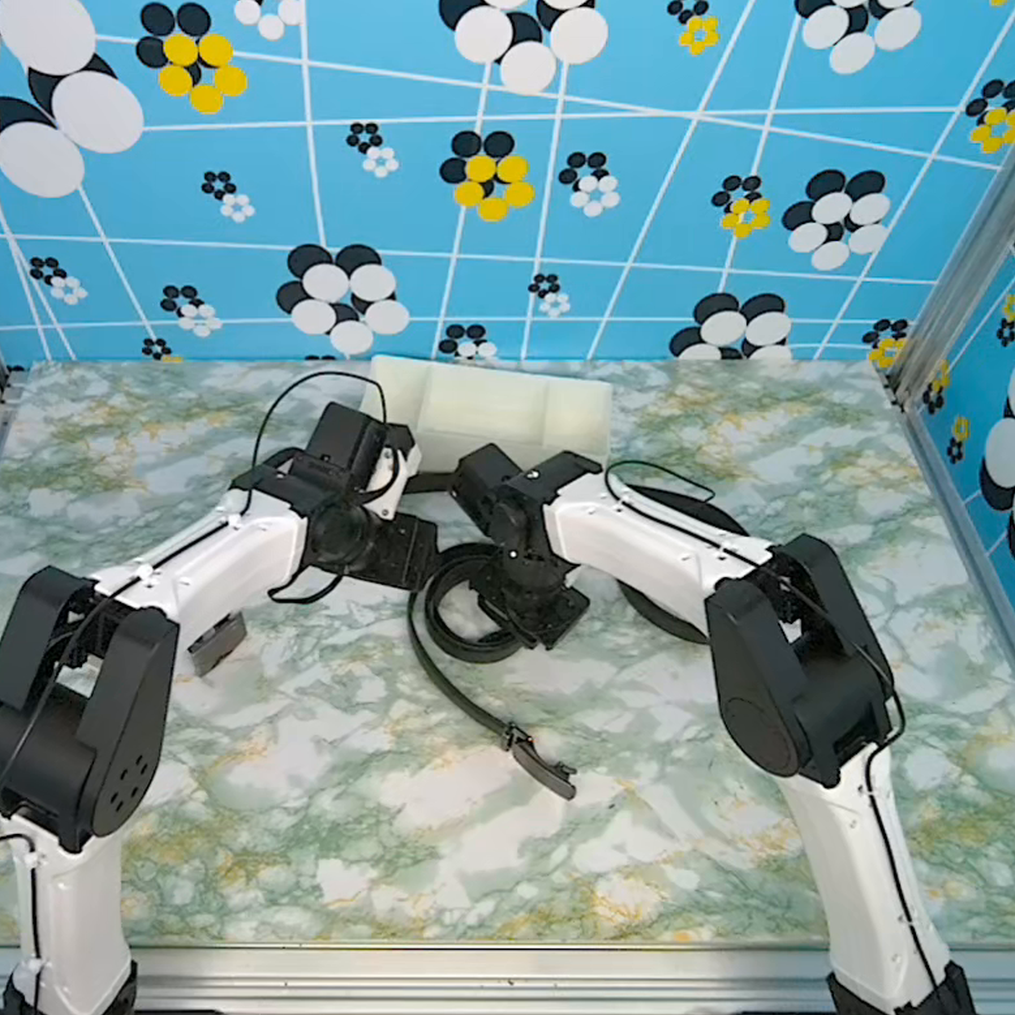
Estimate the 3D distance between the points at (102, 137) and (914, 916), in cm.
98.1
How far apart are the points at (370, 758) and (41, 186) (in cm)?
70.1
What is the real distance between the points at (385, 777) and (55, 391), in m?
0.657
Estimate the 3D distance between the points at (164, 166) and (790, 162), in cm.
67.7
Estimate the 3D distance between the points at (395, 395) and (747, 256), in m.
0.447
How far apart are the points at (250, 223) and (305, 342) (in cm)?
20.1
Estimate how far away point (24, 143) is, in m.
1.009
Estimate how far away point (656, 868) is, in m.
0.849
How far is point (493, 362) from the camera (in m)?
1.253
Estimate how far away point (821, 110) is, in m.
0.982
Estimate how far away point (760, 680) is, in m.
0.571
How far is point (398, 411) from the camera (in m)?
1.158
